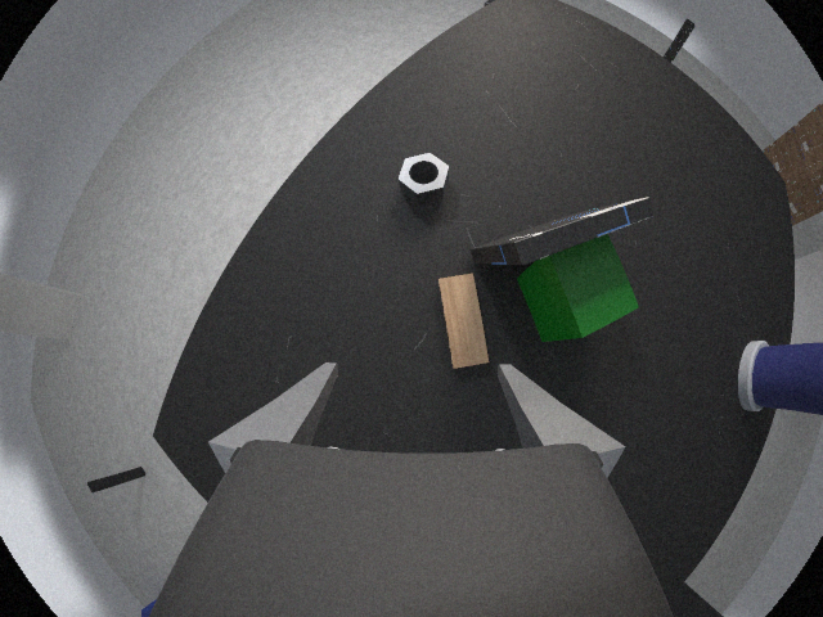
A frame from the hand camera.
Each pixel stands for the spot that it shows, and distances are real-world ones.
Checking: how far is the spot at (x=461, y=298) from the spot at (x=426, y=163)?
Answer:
12.1 cm
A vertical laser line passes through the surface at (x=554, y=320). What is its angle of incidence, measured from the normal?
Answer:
90°
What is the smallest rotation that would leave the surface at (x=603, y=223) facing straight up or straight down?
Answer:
19°
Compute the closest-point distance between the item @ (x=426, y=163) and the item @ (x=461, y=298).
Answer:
7.1 cm
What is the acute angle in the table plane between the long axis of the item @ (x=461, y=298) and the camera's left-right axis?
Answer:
81°
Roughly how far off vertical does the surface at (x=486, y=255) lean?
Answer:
0°
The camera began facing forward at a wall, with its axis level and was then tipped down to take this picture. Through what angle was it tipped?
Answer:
80°
